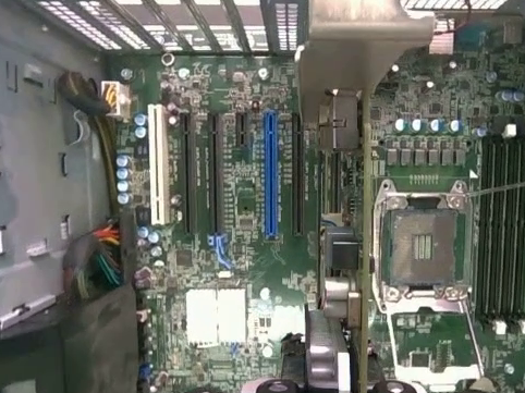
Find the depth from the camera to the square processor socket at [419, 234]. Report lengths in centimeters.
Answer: 32.7
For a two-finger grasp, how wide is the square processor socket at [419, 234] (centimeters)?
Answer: 5.2
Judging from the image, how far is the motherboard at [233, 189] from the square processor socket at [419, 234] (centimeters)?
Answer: 14.5
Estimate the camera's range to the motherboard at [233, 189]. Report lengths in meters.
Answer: 0.322
